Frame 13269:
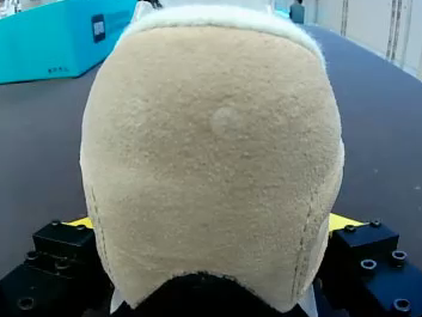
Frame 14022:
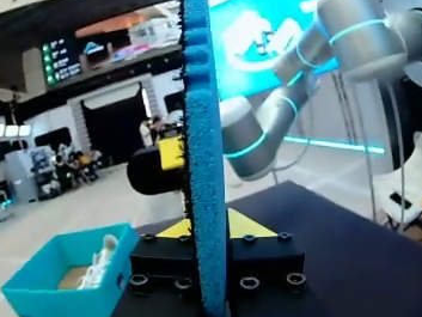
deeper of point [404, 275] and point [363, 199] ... point [363, 199]
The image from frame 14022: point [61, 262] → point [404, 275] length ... 95 cm
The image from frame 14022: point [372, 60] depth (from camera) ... 34 cm
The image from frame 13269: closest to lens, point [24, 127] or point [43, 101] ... point [24, 127]
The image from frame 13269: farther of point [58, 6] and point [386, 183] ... point [58, 6]
